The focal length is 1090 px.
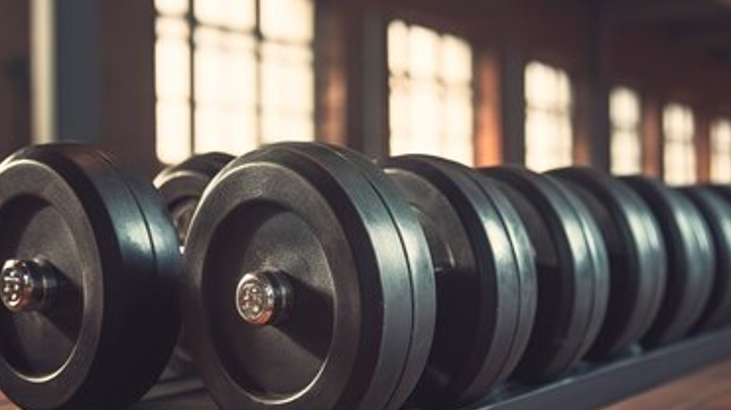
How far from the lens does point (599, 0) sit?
913cm

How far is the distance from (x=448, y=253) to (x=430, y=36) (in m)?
6.61

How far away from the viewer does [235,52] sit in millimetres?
6090

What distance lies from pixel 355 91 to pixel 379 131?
32 centimetres

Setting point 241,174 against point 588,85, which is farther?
point 588,85

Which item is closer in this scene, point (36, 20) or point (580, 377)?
point (580, 377)

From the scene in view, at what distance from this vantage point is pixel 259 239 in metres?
1.03

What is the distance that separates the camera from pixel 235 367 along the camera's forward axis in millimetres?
1033

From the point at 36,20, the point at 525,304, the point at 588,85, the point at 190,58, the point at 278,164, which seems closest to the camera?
the point at 278,164

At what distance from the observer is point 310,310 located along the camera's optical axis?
3.25ft

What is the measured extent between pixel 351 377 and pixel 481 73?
289 inches

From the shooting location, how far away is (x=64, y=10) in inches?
95.9

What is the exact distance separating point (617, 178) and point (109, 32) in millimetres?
3866

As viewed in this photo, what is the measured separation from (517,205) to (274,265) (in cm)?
45

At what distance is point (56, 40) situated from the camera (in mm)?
2427

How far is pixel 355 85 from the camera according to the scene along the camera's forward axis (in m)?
6.72

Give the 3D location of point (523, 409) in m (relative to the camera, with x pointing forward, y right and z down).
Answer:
(1.25, 0.18, 0.23)

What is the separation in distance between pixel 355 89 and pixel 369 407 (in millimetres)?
5819

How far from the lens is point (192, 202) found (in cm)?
151

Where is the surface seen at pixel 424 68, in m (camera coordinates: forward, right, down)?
(7.56, 0.41, -0.95)

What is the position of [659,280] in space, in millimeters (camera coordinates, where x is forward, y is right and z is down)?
(1587, 429, 111)

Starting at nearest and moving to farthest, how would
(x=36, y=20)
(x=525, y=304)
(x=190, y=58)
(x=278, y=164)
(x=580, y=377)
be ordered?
1. (x=278, y=164)
2. (x=525, y=304)
3. (x=580, y=377)
4. (x=36, y=20)
5. (x=190, y=58)
